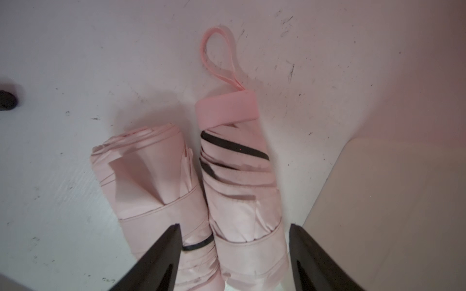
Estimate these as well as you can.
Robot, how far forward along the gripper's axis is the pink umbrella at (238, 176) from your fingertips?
4.0 cm.
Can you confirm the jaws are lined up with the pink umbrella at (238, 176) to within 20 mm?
Yes.
